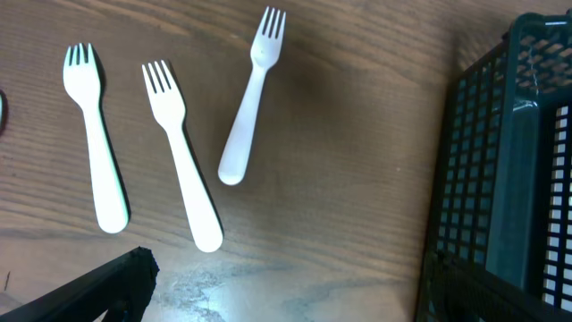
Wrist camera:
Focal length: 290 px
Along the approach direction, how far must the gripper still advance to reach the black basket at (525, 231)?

approximately 14.8 cm

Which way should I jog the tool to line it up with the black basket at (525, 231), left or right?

right

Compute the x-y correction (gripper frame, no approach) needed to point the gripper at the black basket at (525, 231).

right 22.7 cm; down 10.9 cm

